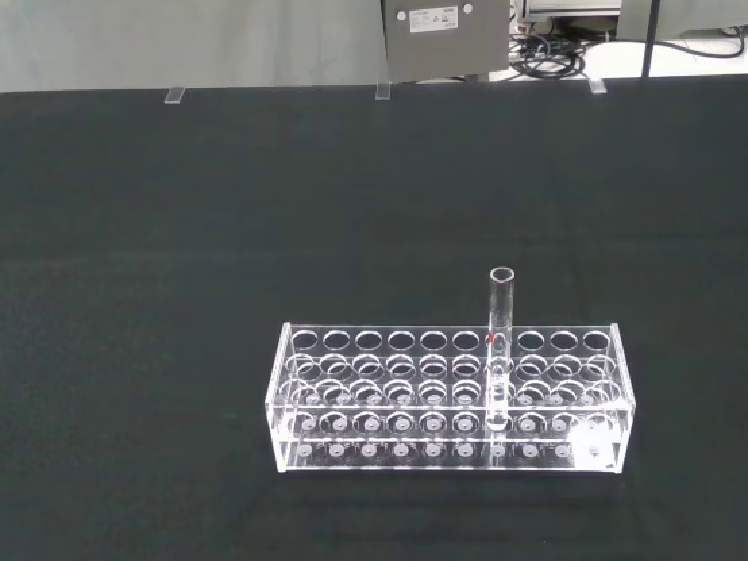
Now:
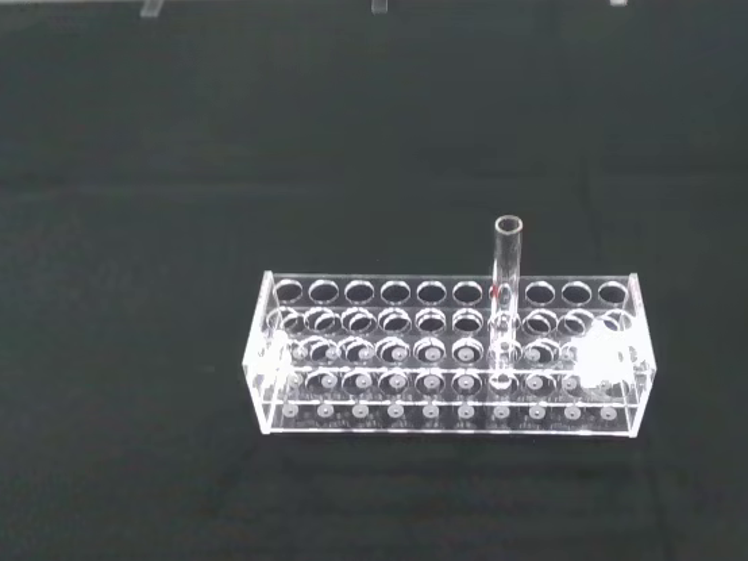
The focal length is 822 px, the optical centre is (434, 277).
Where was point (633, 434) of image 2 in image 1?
[618, 470]
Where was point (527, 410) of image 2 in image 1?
[521, 449]
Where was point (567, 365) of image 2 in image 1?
[557, 407]
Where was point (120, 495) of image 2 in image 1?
[148, 527]
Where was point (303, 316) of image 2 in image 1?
[317, 362]
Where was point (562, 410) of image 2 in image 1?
[552, 449]
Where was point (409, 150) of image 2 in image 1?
[411, 221]
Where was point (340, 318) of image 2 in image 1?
[351, 363]
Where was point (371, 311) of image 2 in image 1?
[380, 357]
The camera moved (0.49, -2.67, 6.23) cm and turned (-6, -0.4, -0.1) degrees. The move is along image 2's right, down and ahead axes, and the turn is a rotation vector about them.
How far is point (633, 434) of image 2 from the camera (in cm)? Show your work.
In image 1: (618, 470)
Lens distortion: small
With the camera's turn undone = (618, 470) rotated by (6, 0.4, 0.1) degrees = (620, 382)
Disparity in y = 382 - 434 = -52 px
Pixels from centre = 382 - 277 = 105 px
Depth = (focal length * move down - pixels from centre * move ahead) / disparity = (822 * (-2.67) - 105 * 6.23) / (-52) = (-2194.74 - 654.15) / (-52) = -2848.89 / (-52) = 54.8 cm
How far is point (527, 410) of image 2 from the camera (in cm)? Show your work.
In image 1: (521, 449)
Lens distortion: small
With the camera's turn undone = (521, 449) rotated by (6, 0.4, 0.1) degrees = (525, 361)
Disparity in y = 361 - 410 = -49 px
Pixels from centre = 361 - 277 = 84 px
Depth = (focal length * move down - pixels from centre * move ahead) / disparity = (822 * (-2.67) - 84 * 6.23) / (-49) = (-2194.74 - 523.32) / (-49) = -2718.06 / (-49) = 55.5 cm
